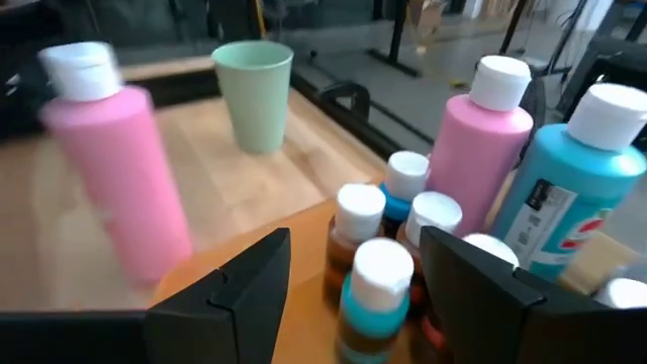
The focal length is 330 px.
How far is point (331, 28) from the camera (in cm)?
373.8
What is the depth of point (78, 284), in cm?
23.9
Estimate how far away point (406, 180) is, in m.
0.201
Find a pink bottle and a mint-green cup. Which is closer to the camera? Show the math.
Pink bottle: at (121, 172), depth ≈ 18.5 cm
Mint-green cup: at (255, 96), depth ≈ 33.1 cm
Compare the depths: 18.5 < 33.1
Answer: pink bottle
